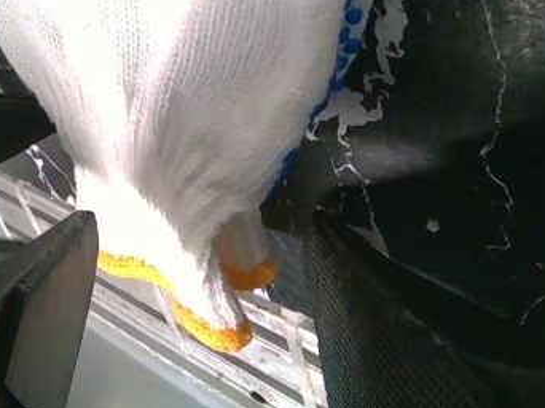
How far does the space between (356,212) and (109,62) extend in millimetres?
65

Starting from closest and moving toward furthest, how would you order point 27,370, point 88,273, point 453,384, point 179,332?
point 453,384 → point 27,370 → point 88,273 → point 179,332

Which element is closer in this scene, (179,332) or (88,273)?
(88,273)

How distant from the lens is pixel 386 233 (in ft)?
0.475

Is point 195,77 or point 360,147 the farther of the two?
point 360,147

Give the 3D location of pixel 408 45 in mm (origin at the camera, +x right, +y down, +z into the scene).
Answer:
(24, -28, 109)

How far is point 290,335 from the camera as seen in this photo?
0.670ft

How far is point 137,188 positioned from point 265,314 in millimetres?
76

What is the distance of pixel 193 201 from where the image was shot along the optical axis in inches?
5.25

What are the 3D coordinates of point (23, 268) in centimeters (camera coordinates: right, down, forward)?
(-4.1, 1.1, 10.0)

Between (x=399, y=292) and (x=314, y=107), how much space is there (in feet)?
0.115

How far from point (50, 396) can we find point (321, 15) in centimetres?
7.7

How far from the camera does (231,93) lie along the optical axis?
111 millimetres

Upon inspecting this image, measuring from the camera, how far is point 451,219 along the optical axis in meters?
0.129

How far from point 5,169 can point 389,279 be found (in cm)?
23.6

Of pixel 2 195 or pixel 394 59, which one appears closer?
pixel 394 59

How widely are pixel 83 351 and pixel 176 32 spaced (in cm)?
31.9

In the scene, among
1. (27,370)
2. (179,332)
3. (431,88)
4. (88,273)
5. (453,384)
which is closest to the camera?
(453,384)

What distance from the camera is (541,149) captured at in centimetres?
10.7

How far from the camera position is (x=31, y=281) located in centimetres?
9.5

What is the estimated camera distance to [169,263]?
0.509 feet

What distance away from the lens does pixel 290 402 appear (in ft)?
0.774

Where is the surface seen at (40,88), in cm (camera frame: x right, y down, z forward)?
(-6.3, -3.1, 16.2)
